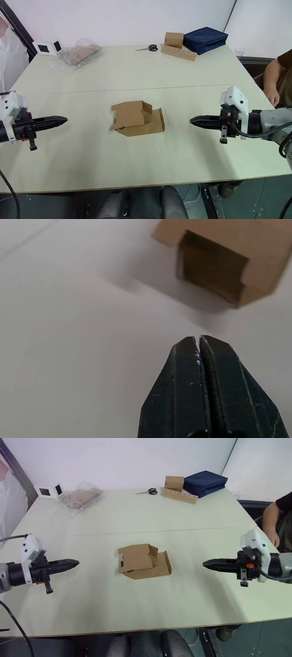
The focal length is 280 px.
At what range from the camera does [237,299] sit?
231 millimetres

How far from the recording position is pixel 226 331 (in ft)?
0.732

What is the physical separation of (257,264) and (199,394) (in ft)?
0.524

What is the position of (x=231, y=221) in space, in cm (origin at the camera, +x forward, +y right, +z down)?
(20.6, 6.4, -8.0)

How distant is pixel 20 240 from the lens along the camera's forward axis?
28.3cm

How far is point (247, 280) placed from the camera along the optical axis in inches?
7.59

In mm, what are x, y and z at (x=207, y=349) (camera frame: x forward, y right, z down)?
(78, 17, 6)

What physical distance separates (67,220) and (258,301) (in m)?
0.209

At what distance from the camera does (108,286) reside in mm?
249

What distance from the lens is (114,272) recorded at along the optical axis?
258 millimetres

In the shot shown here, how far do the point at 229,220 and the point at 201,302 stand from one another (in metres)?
0.069

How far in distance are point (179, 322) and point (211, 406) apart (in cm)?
16.7

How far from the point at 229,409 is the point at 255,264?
0.161 meters

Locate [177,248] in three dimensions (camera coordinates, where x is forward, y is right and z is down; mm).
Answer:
(226, 26, -64)

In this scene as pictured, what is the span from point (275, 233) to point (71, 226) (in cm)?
19.9

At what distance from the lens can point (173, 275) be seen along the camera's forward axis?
0.833ft

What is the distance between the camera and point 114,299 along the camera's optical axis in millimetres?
242

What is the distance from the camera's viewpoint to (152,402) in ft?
0.221
